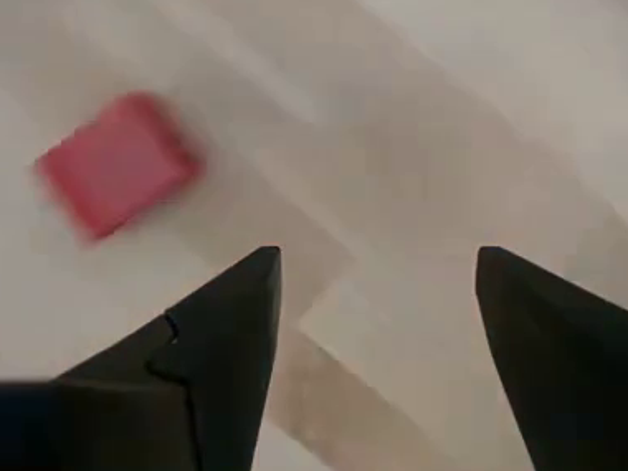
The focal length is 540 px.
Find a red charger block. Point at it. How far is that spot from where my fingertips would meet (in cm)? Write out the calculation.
Where the fingertips would meet: pixel (388, 269), depth: about 10.9 cm
Red charger block: pixel (119, 166), depth: about 23.8 cm
Forward = object depth - fingertip depth = 23.8 - 10.9 = 12.9 cm
Right of the fingertips: about -10.6 cm
Down from the fingertips: about -2.4 cm
Straight-line distance = sqrt(forward^2 + right^2 + down^2) = sqrt(12.9^2 + (-10.6)^2 + (-2.4)^2) = 16.9 cm
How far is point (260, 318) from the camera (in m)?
0.086
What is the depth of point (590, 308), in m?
0.077
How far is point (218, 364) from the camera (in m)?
0.067
